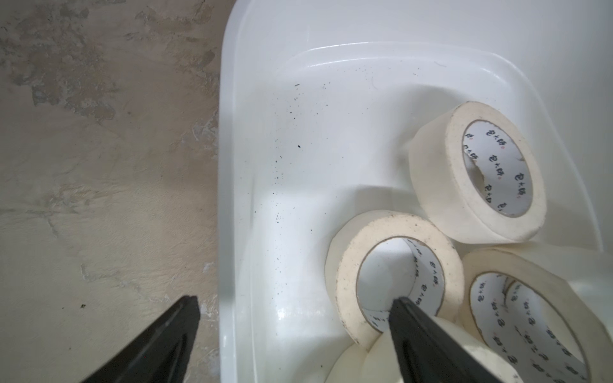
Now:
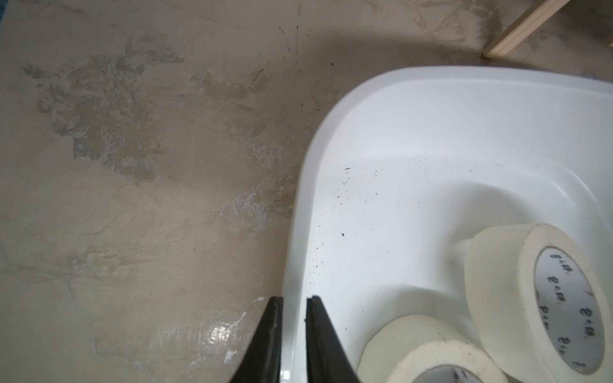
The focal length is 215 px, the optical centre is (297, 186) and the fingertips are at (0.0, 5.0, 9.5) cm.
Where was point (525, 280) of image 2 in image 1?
[453, 143]
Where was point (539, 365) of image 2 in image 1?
[465, 209]
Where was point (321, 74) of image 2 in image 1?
out of view
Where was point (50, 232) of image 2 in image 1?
[24, 175]
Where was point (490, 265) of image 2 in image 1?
[426, 142]
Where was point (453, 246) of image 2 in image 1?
[403, 145]
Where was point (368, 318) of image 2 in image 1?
[331, 218]
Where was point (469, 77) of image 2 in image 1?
out of view
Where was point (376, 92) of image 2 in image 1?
out of view
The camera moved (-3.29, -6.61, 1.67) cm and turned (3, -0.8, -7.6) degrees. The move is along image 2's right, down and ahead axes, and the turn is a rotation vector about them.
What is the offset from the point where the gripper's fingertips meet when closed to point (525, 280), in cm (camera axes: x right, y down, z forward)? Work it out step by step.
Same point in image 1: (453, 143)
Lens distortion: small, but non-square pixels can throw off triangulation
Estimated depth ≈ 14.5 cm
Right of the camera ≈ 15.5 cm
Down from the camera ≈ 6.0 cm
From the fingertips = (right, down, depth) − fingertips = (15.5, 6.0, 14.5) − (0.0, 5.0, 9.5) = (15.5, 1.0, 5.0) cm
Between the fingers? no
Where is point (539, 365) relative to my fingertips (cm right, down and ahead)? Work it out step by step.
Same point in image 1: (465, 209)
Lens distortion: small
Corrected for the turn = (465, 209) rotated by (-3, 0.8, 7.6) degrees = (466, 244)
Shift in y = 244 − 365 = -121 px
Pixels from centre = 244 − 186 = 58 px
Depth = (focal length × move down − pixels from centre × move ahead) ÷ shift = (215 × (-6.61) − 58 × 1.67) ÷ (-121) = (-1421.15 − 96.86) ÷ (-121) = -1518.01 ÷ (-121) = 12.5 cm
Right of the camera ≈ 14.1 cm
Down from the camera ≈ 9.7 cm
From the fingertips = (right, down, depth) − fingertips = (14.1, 9.7, 12.5) − (0.0, 5.0, 9.5) = (14.1, 4.7, 3.0) cm
Between the fingers? no
